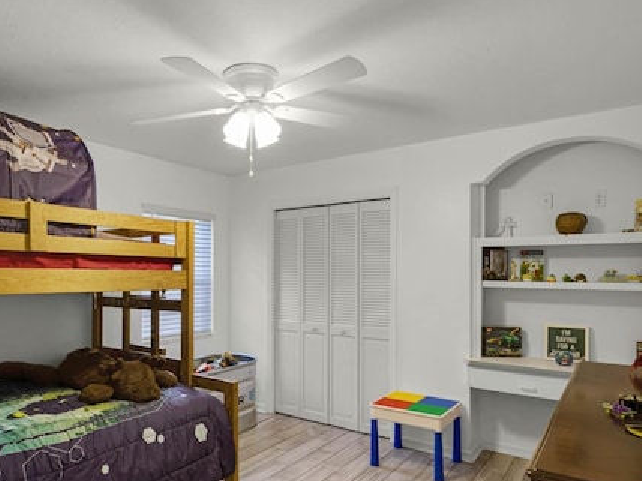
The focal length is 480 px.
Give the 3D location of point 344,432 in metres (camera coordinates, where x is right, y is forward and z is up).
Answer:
(0.19, 4.18, -1.70)

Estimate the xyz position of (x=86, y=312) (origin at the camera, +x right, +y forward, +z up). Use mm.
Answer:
(-1776, 3379, -543)

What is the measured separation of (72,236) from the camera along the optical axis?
2.33 m

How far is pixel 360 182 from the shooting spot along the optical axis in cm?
423

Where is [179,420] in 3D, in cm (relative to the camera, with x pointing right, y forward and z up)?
(-77, 245, -97)

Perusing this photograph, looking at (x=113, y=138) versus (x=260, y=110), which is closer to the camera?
(x=260, y=110)

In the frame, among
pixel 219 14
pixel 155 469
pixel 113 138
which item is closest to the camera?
pixel 219 14

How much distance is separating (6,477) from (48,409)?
1.94 ft

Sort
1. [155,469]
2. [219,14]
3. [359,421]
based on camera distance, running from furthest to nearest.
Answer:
[359,421] → [155,469] → [219,14]

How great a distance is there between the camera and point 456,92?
2855mm

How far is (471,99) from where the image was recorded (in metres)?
2.99

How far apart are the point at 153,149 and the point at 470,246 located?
2593 millimetres

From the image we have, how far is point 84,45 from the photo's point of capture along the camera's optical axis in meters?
2.05

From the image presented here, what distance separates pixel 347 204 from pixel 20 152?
2719 mm

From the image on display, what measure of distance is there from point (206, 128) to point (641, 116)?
275cm

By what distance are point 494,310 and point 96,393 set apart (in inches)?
117

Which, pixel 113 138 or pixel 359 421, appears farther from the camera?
pixel 359 421

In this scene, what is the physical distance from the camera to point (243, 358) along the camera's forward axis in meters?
4.52

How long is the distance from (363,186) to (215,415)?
7.69 feet

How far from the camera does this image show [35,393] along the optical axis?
2543 mm

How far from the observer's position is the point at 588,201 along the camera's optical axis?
12.0 feet

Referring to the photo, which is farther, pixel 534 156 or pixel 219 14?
pixel 534 156

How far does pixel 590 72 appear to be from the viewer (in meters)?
2.68
